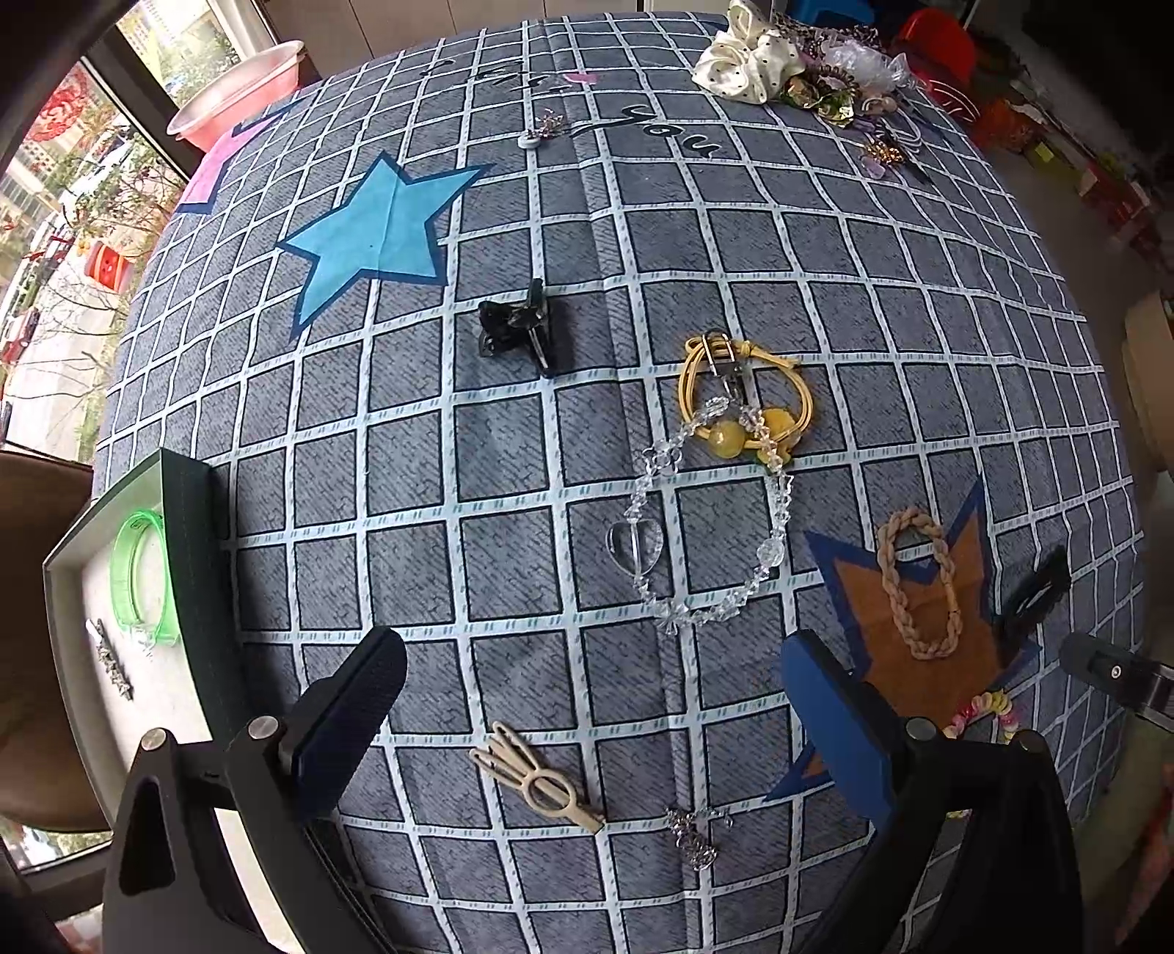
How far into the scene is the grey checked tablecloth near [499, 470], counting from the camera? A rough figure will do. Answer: 17 cm
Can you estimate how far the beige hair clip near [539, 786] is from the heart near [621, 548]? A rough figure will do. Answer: 9 cm
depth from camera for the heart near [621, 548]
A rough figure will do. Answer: 16 cm
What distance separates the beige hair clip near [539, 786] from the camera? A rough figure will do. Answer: 14 cm
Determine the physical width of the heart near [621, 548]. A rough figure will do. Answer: 2 cm
